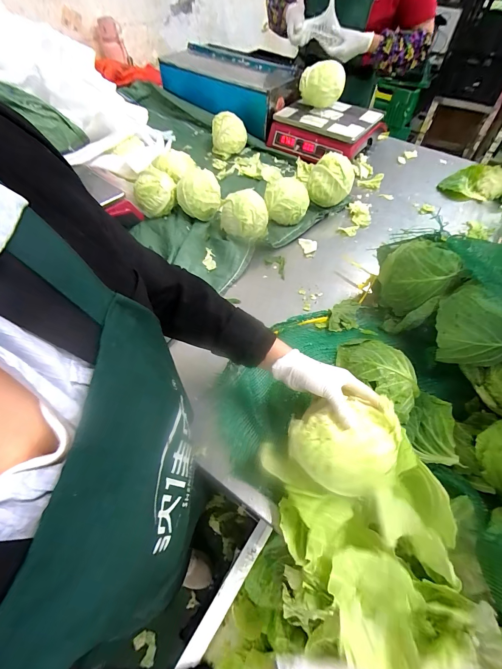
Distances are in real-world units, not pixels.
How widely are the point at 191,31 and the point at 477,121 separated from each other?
1813 millimetres

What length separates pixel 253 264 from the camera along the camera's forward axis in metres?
0.766

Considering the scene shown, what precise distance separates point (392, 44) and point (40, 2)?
53.15 inches

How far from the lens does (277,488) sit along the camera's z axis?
0.465m

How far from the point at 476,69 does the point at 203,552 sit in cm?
270.7

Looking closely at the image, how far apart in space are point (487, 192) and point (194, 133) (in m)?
1.033

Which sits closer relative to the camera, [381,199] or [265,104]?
[381,199]

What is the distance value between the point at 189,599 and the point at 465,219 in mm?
1489

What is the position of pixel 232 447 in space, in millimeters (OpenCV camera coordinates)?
(-31, 190, 509)

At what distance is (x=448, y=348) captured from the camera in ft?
1.686

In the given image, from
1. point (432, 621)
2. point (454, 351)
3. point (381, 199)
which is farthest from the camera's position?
point (381, 199)

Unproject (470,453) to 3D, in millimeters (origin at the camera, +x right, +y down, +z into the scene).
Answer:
(341, 184, 470)

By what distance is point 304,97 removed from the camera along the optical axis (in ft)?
3.440

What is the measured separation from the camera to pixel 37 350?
18.4cm

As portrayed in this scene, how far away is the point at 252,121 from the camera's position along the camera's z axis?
42.73 inches

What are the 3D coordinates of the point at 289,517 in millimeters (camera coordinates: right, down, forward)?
(55, 258, 429)

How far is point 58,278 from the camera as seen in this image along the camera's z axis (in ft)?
0.669

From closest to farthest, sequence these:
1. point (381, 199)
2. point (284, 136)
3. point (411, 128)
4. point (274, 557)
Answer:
point (274, 557) → point (381, 199) → point (284, 136) → point (411, 128)

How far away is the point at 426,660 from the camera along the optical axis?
1.038 feet

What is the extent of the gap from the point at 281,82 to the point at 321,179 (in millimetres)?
501

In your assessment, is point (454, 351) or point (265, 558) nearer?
point (454, 351)

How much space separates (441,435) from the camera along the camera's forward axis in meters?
0.494

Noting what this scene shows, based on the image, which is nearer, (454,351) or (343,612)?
(343,612)
